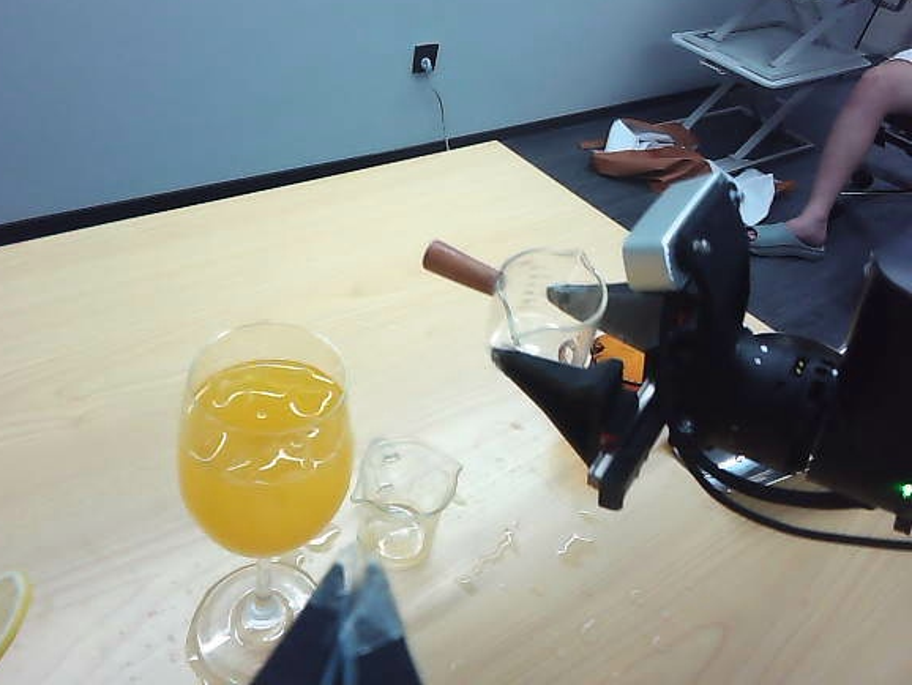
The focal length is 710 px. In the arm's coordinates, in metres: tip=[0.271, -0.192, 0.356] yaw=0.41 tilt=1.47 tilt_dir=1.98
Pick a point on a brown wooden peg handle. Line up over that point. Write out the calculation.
Brown wooden peg handle: pixel (461, 267)
Where the gripper would land: below the image
Error right in the image ~ 0.038 m
Error up in the image ~ 0.286 m
Image right, in the arm's axes = (cos(yaw), sin(yaw)) = (cos(0.41), sin(0.41)) = (0.917, 0.399)
Image up, in the arm's axes = (-sin(yaw), cos(yaw)) = (-0.399, 0.917)
Move = error right * image right + error up * image up = 0.038 * (0.917, 0.399) + 0.286 * (-0.399, 0.917) = (-0.079, 0.277) m
Target = tip + move = (0.271, -0.192) + (-0.079, 0.277) = (0.192, 0.085) m
Length of the move = sqrt((-0.079)**2 + 0.277**2) = 0.288 m
Already lined up (within 0.02 m)? 0.288 >= 0.02, so no
